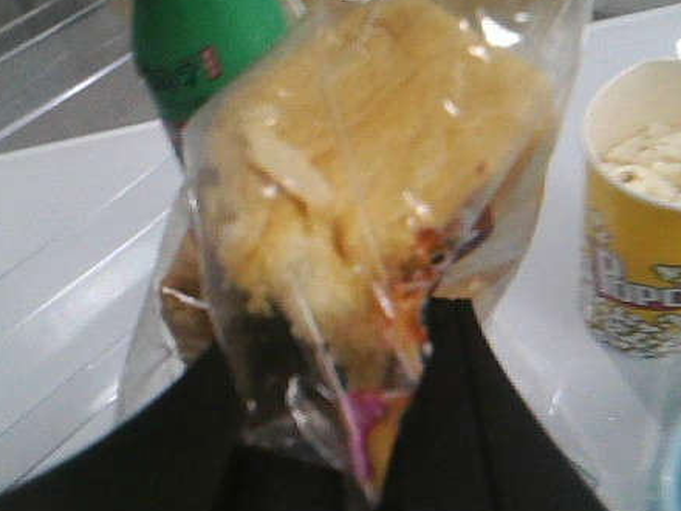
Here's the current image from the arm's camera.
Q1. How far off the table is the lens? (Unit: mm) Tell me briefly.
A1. The camera is at 494 millimeters.

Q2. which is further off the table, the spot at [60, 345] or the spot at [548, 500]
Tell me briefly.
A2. The spot at [548, 500] is higher.

